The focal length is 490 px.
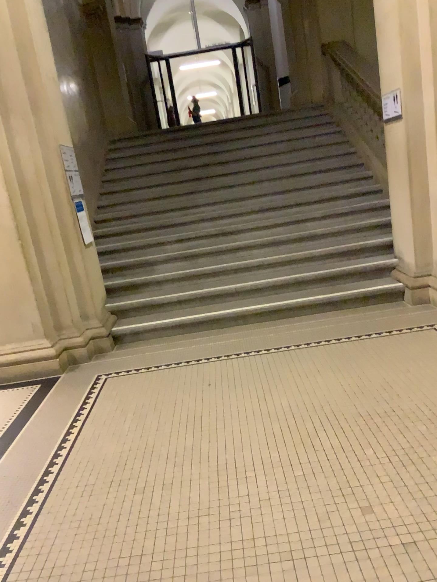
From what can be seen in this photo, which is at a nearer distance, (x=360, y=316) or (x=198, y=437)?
(x=198, y=437)

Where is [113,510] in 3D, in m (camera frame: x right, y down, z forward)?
(-0.47, 0.98, 2.17)

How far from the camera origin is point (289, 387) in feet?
10.2

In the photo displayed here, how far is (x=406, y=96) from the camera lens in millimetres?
3961

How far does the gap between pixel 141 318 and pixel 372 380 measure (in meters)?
2.33

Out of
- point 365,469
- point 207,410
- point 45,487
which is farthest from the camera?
point 207,410

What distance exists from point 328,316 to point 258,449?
2.08m

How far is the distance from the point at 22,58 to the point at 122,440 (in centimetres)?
302

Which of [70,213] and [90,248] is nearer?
[70,213]

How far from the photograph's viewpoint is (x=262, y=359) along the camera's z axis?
3609 millimetres

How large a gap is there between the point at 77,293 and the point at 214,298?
1290 millimetres

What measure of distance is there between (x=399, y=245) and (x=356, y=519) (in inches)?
124

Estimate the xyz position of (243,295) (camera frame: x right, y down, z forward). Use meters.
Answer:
(0.25, 0.05, 4.75)

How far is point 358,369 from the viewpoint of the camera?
3188mm

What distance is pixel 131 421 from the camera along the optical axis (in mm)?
2949

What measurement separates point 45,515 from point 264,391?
143 centimetres

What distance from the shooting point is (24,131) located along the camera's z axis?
386 cm

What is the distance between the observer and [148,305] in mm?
4728

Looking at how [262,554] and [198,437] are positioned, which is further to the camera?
[198,437]

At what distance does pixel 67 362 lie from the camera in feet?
13.5

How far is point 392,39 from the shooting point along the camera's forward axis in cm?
408

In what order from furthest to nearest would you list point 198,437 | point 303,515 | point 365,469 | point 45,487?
1. point 198,437
2. point 45,487
3. point 365,469
4. point 303,515

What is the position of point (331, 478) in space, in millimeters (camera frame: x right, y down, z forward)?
(495, 826, 2154)
